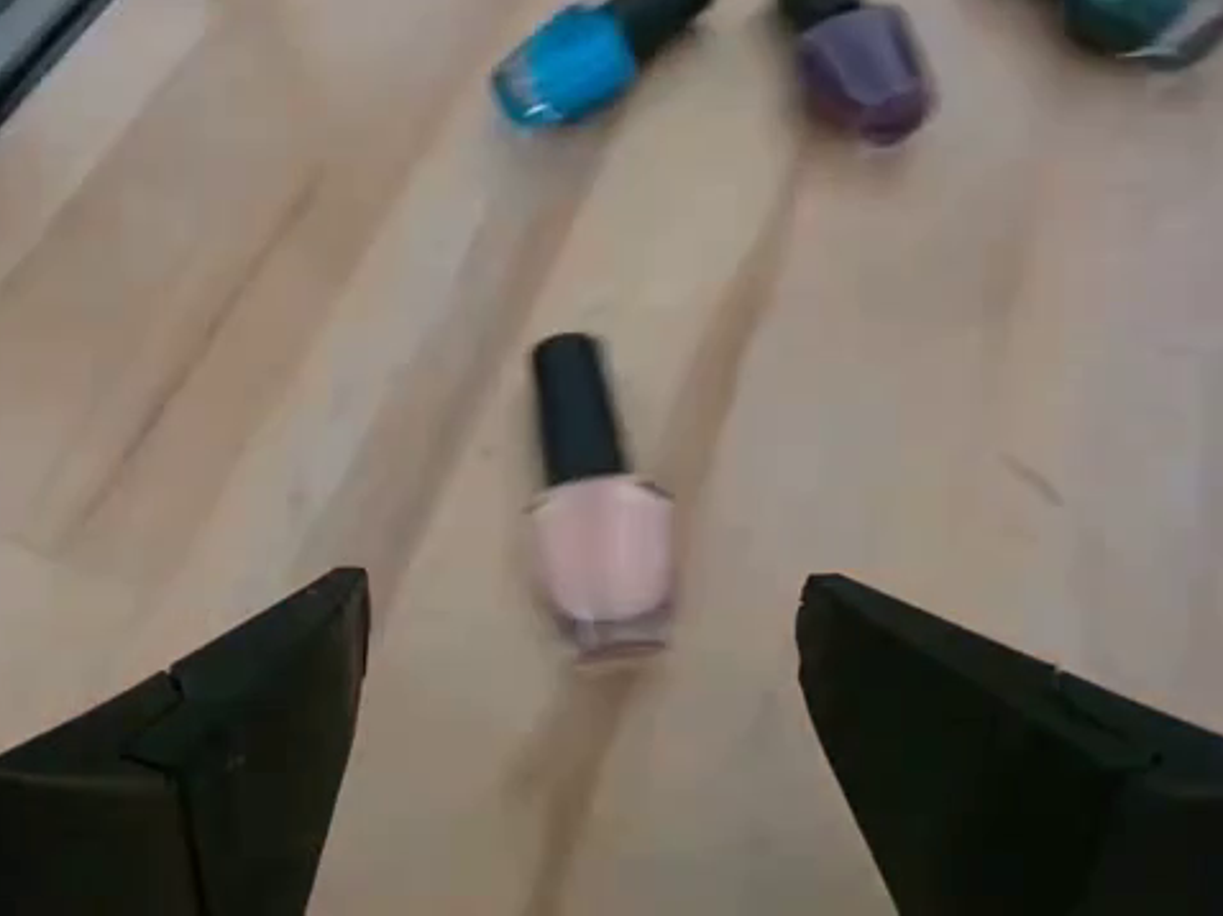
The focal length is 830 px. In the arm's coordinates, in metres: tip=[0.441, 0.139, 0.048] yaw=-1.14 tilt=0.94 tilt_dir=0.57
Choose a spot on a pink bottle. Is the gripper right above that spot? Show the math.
Pink bottle: pixel (597, 518)
Spot straight below the gripper: (598, 692)
Offset right in the picture: about 0.003 m
Offset up in the picture: about 0.026 m
Picture right, in the arm's axes = (cos(yaw), sin(yaw)) = (cos(-1.14), sin(-1.14)) = (0.418, -0.909)
Picture up, in the arm's axes = (-sin(yaw), cos(yaw)) = (0.909, 0.418)
Move = offset right * picture right + offset up * picture up = 0.003 * (0.418, -0.909) + 0.026 * (0.909, 0.418) = (0.025, 0.008) m
New position = tip + move = (0.441, 0.139) + (0.025, 0.008) = (0.466, 0.147) m
Distance to move = sqrt(0.025^2 + 0.008^2) = 0.026 m
Lined up (within 0.02 m)? 0.026 >= 0.02, so no
